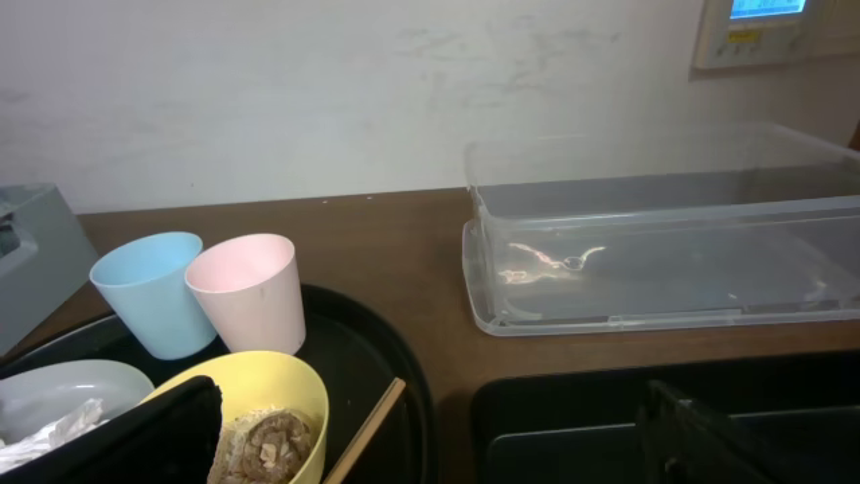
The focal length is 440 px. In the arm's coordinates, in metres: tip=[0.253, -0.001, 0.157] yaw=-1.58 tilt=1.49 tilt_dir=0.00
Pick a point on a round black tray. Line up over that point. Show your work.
Round black tray: at (354, 350)
Where the gripper would land: below the picture
Error right in the picture ≈ -0.070 m
Error up in the picture ≈ 0.187 m
Picture right, in the arm's axes = (cos(yaw), sin(yaw)) = (cos(-1.58), sin(-1.58)) = (-0.009, -1.000)
Picture up, in the arm's axes = (-sin(yaw), cos(yaw)) = (1.000, -0.009)
Move = error right × picture right + error up × picture up = -0.070 × (-0.009, -1.000) + 0.187 × (1.000, -0.009) = (0.188, 0.068) m
New position = tip + move = (0.253, -0.001) + (0.188, 0.068) = (0.441, 0.067) m
Length of the move = √(0.188² + 0.068²) = 0.200 m
Already lined up (within 0.02 m)? 0.200 ≥ 0.02, so no
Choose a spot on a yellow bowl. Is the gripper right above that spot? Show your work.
Yellow bowl: at (264, 378)
Where the gripper would land: below the picture
Error right in the picture ≈ -0.117 m
Error up in the picture ≈ 0.136 m
Picture right, in the arm's axes = (cos(yaw), sin(yaw)) = (cos(-1.58), sin(-1.58)) = (-0.009, -1.000)
Picture up, in the arm's axes = (-sin(yaw), cos(yaw)) = (1.000, -0.009)
Move = error right × picture right + error up × picture up = -0.117 × (-0.009, -1.000) + 0.136 × (1.000, -0.009) = (0.137, 0.116) m
New position = tip + move = (0.253, -0.001) + (0.137, 0.116) = (0.390, 0.115) m
Length of the move = √(0.137² + 0.116²) = 0.180 m
Lined up (within 0.02 m)? 0.180 ≥ 0.02, so no
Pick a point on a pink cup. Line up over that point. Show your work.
Pink cup: at (239, 260)
Where the gripper would land: below the picture
Error right in the picture ≈ -0.155 m
Error up in the picture ≈ 0.224 m
Picture right, in the arm's axes = (cos(yaw), sin(yaw)) = (cos(-1.58), sin(-1.58)) = (-0.009, -1.000)
Picture up, in the arm's axes = (-sin(yaw), cos(yaw)) = (1.000, -0.009)
Move = error right × picture right + error up × picture up = -0.155 × (-0.009, -1.000) + 0.224 × (1.000, -0.009) = (0.225, 0.153) m
New position = tip + move = (0.253, -0.001) + (0.225, 0.153) = (0.478, 0.152) m
Length of the move = √(0.225² + 0.153²) = 0.272 m
Already lined up (within 0.02 m)? 0.272 ≥ 0.02, so no
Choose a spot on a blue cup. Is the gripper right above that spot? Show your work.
Blue cup: at (136, 293)
Where the gripper would land: below the picture
Error right in the picture ≈ -0.214 m
Error up in the picture ≈ 0.181 m
Picture right, in the arm's axes = (cos(yaw), sin(yaw)) = (cos(-1.58), sin(-1.58)) = (-0.009, -1.000)
Picture up, in the arm's axes = (-sin(yaw), cos(yaw)) = (1.000, -0.009)
Move = error right × picture right + error up × picture up = -0.214 × (-0.009, -1.000) + 0.181 × (1.000, -0.009) = (0.183, 0.212) m
New position = tip + move = (0.253, -0.001) + (0.183, 0.212) = (0.436, 0.211) m
Length of the move = √(0.183² + 0.212²) = 0.280 m
Lined up (within 0.02 m)? 0.280 ≥ 0.02, so no
